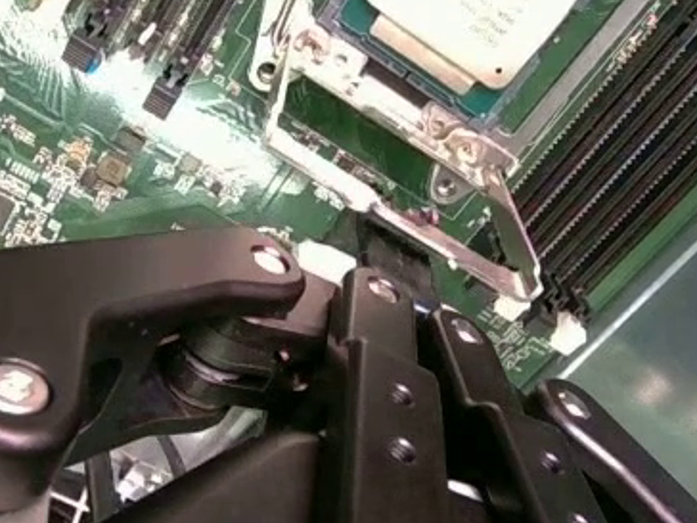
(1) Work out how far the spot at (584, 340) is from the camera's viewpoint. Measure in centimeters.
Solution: Roughly 23 cm from the viewpoint.
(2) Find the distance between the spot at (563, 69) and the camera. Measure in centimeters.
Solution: Somewhere near 19 cm.
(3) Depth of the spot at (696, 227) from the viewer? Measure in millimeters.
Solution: Estimated at 210 mm.
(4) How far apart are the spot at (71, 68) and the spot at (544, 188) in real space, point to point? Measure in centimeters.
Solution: About 13 cm, straight-line.
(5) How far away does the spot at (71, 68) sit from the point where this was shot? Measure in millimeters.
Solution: It's roughly 186 mm from the lens.
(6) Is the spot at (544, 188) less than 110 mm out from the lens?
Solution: no
